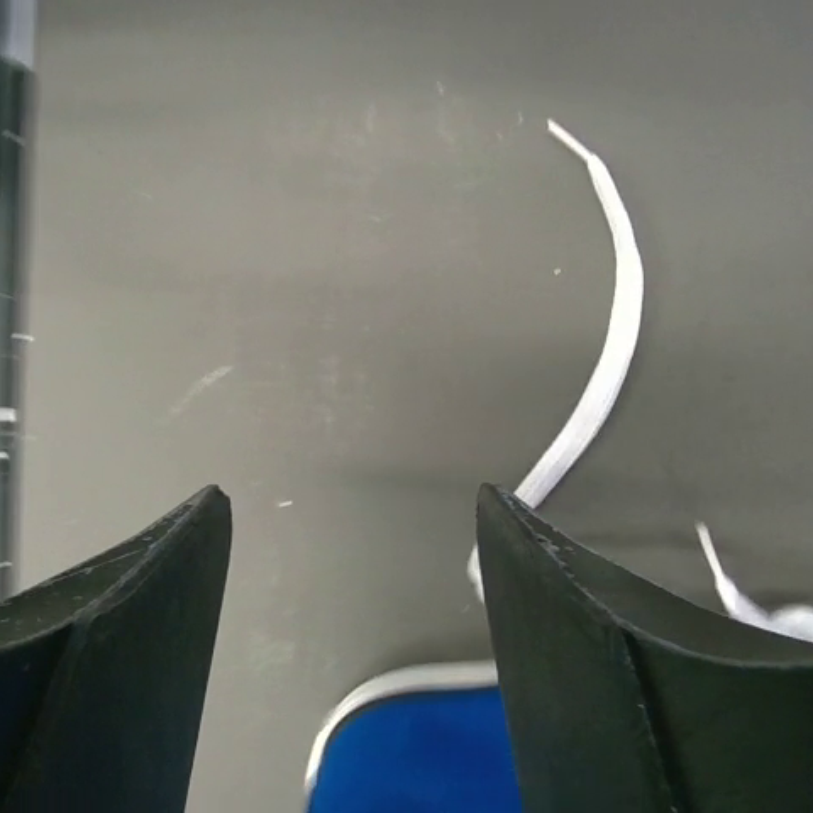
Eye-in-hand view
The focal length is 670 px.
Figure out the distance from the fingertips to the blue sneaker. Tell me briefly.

Close to 8.9 cm.

